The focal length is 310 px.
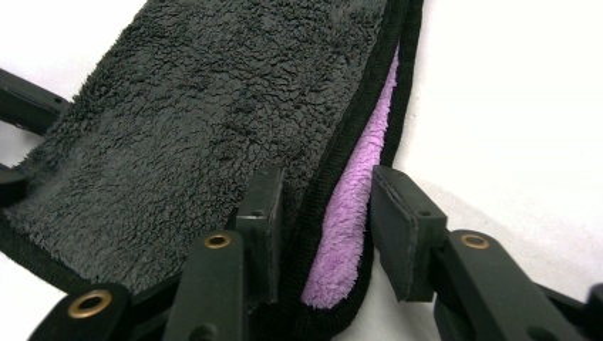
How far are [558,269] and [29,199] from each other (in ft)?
0.644

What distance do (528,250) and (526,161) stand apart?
1.34 inches

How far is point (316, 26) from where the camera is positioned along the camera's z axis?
5.39 inches

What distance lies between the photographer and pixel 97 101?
141 millimetres

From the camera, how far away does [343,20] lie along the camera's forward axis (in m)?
0.133

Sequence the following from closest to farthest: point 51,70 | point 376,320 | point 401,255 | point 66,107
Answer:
point 401,255
point 376,320
point 66,107
point 51,70

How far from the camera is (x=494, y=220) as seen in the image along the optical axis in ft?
0.346

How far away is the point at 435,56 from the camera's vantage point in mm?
144

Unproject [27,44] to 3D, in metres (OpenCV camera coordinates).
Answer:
(-0.188, -0.087, 0.212)

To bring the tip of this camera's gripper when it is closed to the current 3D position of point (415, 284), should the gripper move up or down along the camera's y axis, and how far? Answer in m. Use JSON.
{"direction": "down", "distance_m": 0.019}

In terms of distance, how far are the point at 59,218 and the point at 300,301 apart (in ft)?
0.308

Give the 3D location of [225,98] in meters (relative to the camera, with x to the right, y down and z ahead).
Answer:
(-0.031, -0.029, 0.126)

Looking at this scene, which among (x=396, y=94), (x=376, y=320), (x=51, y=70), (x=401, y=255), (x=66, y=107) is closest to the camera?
(x=401, y=255)

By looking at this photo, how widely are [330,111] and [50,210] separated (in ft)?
0.365

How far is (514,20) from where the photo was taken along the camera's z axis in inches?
5.75

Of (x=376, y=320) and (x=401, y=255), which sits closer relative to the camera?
(x=401, y=255)

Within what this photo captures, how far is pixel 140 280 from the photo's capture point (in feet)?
0.305

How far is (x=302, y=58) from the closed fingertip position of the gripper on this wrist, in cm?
5.5

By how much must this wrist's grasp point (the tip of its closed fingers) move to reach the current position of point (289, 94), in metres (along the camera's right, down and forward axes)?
(-0.013, -0.035, 0.005)

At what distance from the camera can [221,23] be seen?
0.158 m

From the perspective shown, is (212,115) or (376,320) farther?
(212,115)

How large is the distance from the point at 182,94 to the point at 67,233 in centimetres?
6.9

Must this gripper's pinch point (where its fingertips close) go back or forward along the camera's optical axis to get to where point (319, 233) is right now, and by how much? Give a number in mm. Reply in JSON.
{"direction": "back", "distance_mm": 20}

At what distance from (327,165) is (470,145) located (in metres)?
0.062

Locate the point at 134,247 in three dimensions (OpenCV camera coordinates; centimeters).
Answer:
(-5.3, 2.5, 9.8)

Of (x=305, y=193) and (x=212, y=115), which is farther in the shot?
(x=212, y=115)

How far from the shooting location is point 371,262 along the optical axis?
88 millimetres
